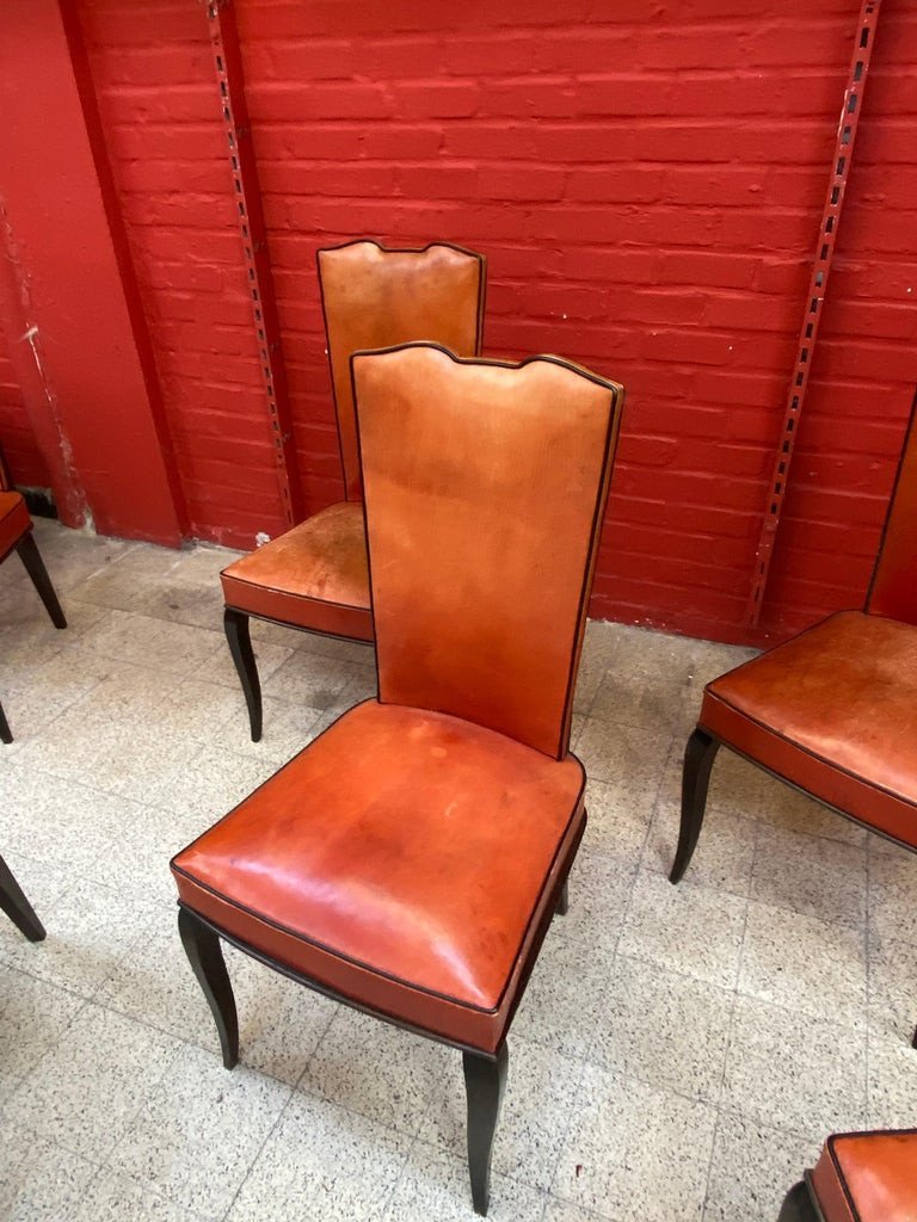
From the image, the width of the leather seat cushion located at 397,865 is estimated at 0.5 m.
